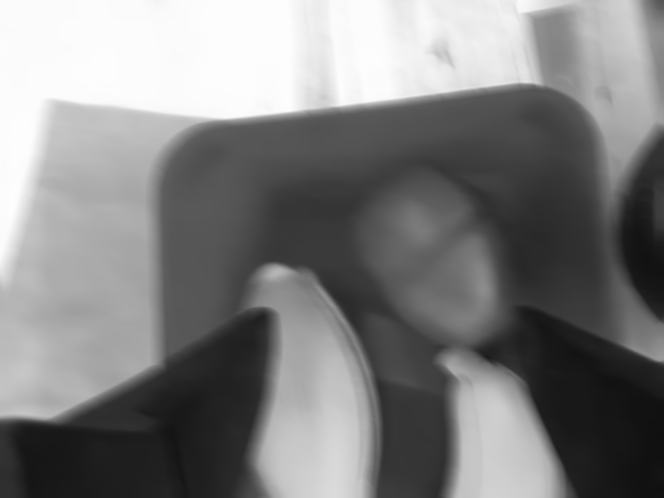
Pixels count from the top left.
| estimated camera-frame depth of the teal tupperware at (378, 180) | 16.9cm. |
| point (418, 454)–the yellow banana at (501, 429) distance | 4.4cm. |
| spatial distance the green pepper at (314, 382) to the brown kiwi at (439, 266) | 5.5cm. |
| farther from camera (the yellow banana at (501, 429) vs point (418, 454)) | Point (418, 454). |
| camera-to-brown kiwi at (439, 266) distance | 14.4cm. |
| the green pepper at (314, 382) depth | 14.7cm. |
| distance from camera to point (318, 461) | 14.4cm. |
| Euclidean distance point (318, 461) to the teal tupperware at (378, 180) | 10.0cm. |
